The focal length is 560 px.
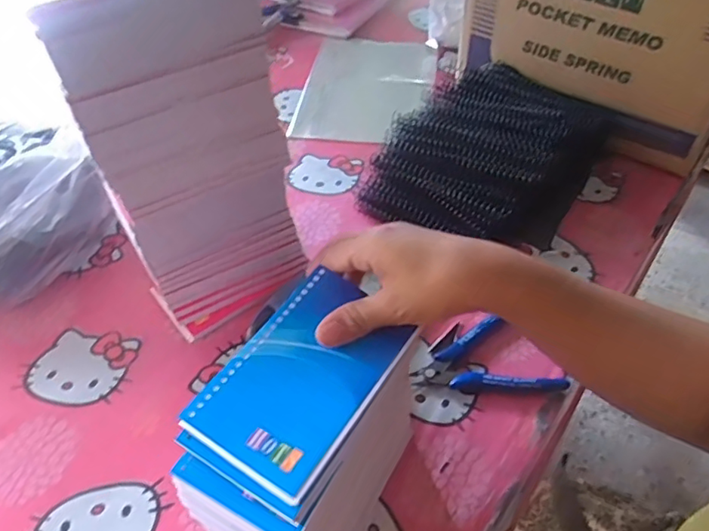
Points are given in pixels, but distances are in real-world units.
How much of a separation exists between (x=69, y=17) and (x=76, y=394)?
0.293m

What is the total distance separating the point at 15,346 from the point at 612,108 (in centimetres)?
64.7

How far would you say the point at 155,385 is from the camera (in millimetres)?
471

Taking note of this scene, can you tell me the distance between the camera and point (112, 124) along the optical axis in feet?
1.214

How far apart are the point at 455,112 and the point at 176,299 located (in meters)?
0.354

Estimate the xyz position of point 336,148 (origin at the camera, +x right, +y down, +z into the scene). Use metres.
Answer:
(-0.021, -0.142, 0.686)

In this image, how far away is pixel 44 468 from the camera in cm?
42.6

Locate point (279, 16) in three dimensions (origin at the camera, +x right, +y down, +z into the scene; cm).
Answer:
(-11.8, -39.8, 90.6)

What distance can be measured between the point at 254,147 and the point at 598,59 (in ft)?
1.315

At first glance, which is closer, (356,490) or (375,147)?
(356,490)

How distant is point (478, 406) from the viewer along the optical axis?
0.443m

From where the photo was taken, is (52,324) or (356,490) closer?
(356,490)

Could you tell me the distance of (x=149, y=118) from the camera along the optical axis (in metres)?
0.389

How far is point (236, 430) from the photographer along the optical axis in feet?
1.020

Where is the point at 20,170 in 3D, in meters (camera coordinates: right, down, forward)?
(-0.284, -0.081, 0.494)

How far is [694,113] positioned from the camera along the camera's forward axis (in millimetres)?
580

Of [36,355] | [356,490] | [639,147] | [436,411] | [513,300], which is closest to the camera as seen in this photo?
[513,300]

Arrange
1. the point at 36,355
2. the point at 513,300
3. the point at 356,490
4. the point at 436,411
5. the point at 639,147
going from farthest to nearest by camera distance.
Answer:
the point at 639,147 > the point at 36,355 > the point at 436,411 > the point at 356,490 > the point at 513,300

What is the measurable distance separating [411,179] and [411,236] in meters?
0.254

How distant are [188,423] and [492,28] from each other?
1.864 feet

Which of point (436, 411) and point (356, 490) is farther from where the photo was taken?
point (436, 411)

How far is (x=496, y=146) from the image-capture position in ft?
1.861

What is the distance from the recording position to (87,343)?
0.501 meters
